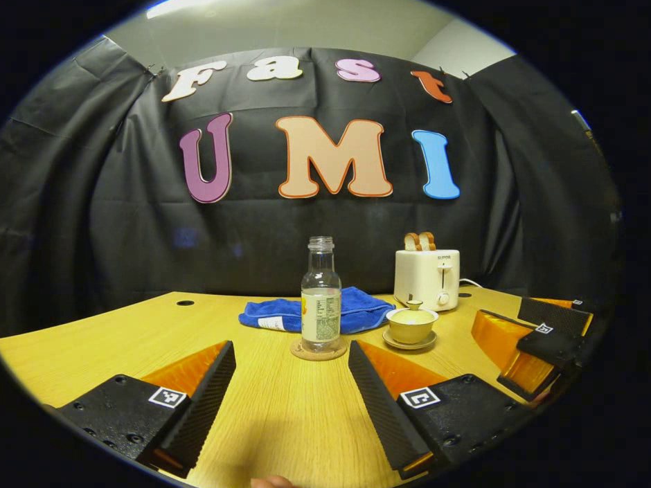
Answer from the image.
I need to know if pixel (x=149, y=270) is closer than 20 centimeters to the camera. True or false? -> False
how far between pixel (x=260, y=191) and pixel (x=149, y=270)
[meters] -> Around 0.521 meters
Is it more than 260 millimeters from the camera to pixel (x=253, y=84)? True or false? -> True
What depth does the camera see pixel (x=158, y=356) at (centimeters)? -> Around 23.1 centimeters
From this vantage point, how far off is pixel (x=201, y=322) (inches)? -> Around 16.1 inches
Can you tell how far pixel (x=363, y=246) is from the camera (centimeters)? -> Around 66.3 centimeters
